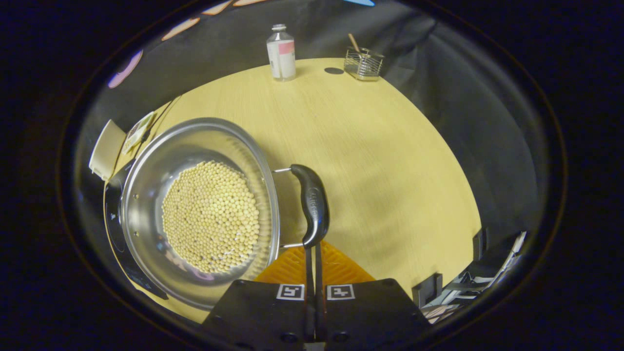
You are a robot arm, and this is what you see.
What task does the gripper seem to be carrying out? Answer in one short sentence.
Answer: The gripper seems to be grasping a metal pot by its black handle.
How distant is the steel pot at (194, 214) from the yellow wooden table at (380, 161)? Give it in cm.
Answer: 31.2 centimeters
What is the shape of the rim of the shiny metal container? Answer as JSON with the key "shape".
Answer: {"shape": "round"}
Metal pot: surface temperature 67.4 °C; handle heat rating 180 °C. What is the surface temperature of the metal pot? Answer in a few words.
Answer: 67.4 °C
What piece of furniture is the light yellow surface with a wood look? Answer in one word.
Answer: Table
